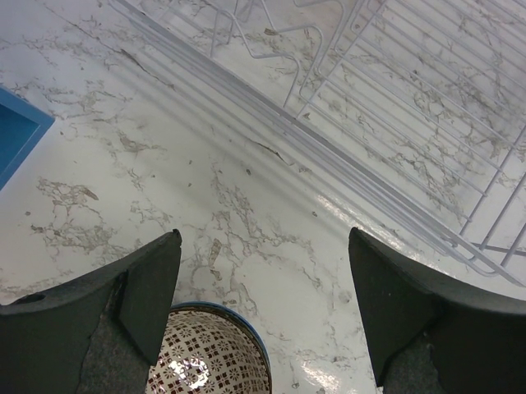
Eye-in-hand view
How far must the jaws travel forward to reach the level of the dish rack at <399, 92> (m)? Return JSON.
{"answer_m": 0.224}
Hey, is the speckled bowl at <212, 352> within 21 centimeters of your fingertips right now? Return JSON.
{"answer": true}
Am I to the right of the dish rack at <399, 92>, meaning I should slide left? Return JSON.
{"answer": false}
